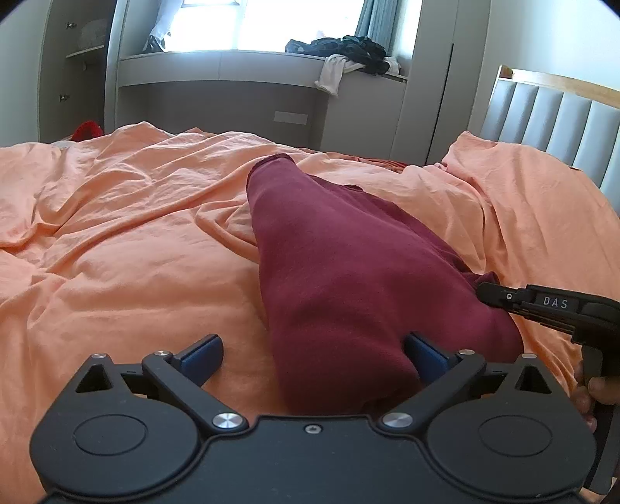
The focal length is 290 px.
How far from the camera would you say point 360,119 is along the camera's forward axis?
1624mm

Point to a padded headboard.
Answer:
(550, 116)

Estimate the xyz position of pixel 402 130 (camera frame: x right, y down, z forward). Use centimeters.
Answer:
(58.1, -90.6, 168.7)

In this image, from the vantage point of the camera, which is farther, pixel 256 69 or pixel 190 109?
pixel 190 109

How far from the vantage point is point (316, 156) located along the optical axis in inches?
22.95

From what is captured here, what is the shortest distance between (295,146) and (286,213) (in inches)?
86.76

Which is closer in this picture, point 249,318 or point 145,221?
point 249,318

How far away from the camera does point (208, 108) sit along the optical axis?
1.87 m

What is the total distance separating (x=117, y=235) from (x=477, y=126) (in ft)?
6.96

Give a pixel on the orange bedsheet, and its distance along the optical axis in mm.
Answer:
(116,240), 252 mm

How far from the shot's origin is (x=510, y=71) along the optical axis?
1012 mm

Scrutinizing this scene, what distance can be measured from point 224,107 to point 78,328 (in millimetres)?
2235

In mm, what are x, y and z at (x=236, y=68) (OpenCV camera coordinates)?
(-448, -1167, 1358)

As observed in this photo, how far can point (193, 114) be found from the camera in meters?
1.87

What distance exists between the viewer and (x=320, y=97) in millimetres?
1742

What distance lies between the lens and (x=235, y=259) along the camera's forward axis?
0.709 ft

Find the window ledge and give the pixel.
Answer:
(233, 62)

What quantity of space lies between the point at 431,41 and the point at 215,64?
136.6 centimetres

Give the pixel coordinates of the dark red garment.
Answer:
(348, 279)

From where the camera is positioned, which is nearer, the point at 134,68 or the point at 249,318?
the point at 249,318

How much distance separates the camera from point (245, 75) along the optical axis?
1.39 meters
